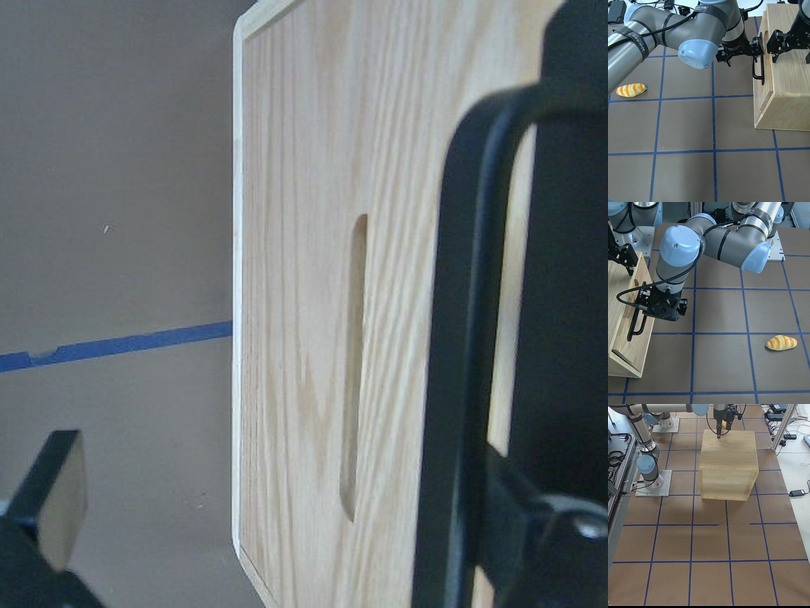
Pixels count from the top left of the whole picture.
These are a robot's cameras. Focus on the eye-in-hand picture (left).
how far should the hand go to the side and up or down to be in front of the long black bar handle @ column 470, row 380
=> That's 4.1 centimeters right and 3.0 centimeters up.
